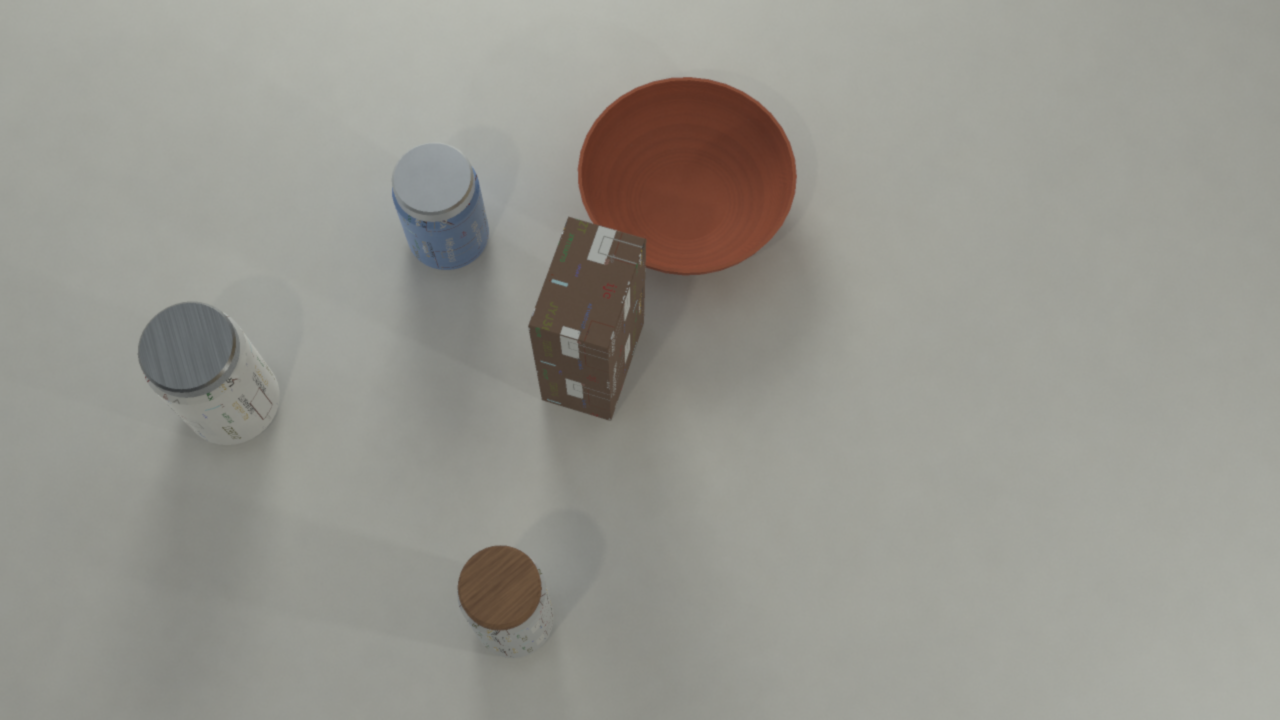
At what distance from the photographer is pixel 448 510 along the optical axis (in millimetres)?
1076

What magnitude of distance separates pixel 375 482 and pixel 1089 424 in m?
0.565

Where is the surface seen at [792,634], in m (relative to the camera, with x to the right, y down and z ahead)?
(0.115, 0.206, 1.045)

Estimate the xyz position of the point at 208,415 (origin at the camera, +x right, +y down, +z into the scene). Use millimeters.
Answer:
(-316, 41, 1017)

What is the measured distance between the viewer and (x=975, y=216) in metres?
1.166

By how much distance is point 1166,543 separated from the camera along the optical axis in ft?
3.514

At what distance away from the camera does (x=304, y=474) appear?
108.5cm

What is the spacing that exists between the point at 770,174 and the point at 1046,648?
43.2 cm

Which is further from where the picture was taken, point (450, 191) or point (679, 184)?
point (679, 184)

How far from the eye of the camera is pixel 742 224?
1151 mm

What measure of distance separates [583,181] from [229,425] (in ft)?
1.096

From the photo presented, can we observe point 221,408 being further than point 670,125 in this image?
No

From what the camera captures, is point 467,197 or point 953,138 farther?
point 953,138

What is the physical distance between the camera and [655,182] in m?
1.170

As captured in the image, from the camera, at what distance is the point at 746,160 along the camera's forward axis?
3.821 feet

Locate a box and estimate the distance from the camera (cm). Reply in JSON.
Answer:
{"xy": [589, 317], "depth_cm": 95.6}

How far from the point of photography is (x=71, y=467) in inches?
42.73

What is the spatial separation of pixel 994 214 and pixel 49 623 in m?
0.816
